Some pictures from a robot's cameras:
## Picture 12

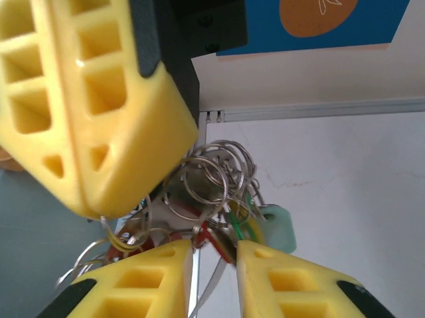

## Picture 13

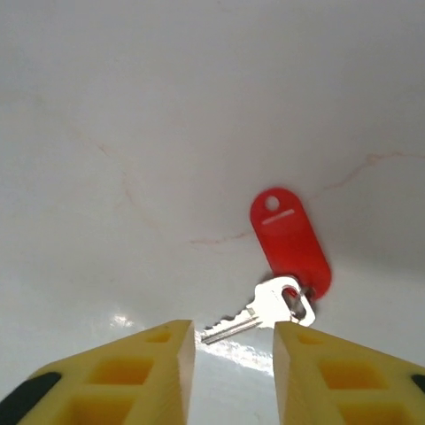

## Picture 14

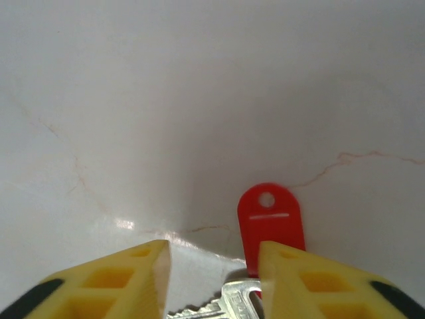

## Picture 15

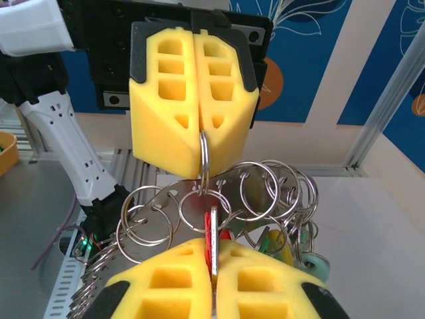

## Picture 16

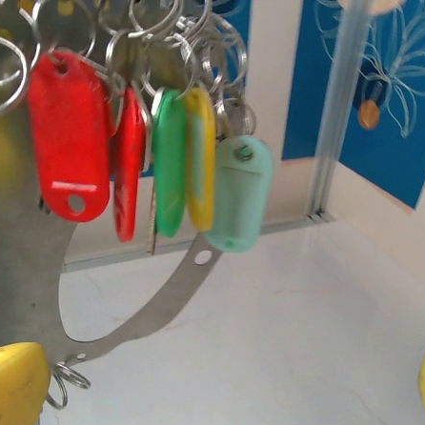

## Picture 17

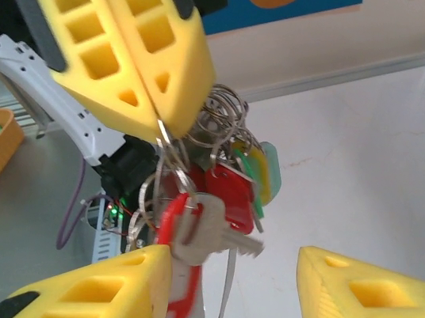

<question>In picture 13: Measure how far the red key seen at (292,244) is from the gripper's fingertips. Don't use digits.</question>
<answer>Six centimetres</answer>
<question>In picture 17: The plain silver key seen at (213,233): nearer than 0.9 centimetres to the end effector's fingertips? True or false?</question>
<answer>False</answer>
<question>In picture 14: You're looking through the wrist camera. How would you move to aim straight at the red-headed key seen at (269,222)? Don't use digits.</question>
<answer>Right: two centimetres; up: one centimetre</answer>
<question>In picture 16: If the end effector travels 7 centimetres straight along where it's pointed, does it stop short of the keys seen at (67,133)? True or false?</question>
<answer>False</answer>
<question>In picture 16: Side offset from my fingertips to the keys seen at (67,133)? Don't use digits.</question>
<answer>Left: four centimetres</answer>
